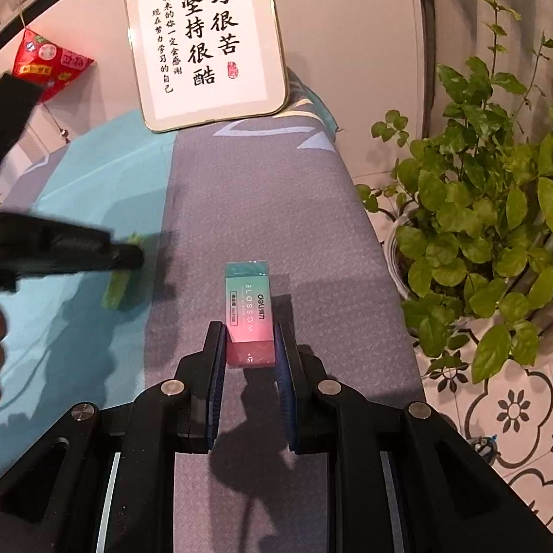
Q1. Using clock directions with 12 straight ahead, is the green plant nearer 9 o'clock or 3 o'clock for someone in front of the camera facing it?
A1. 9 o'clock

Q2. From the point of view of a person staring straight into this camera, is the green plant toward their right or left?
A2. left

